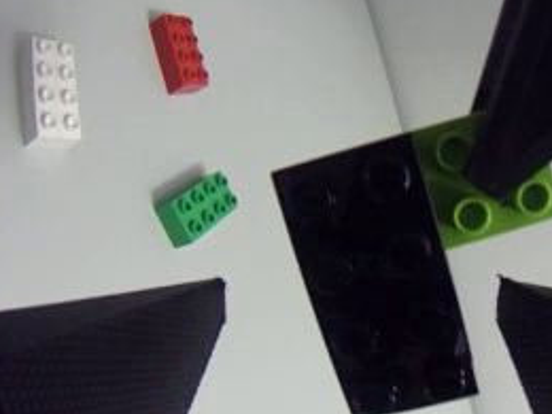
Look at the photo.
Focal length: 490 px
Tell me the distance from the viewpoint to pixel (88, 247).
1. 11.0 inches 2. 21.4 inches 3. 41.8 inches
1
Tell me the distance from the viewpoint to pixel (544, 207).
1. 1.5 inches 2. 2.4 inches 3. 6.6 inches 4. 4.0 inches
4
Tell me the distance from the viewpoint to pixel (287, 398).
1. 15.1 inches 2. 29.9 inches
1
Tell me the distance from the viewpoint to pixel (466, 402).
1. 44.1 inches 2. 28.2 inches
2
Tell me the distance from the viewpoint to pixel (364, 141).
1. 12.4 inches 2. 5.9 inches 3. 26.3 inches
3
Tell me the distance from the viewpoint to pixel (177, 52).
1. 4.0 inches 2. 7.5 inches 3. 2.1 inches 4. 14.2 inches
4
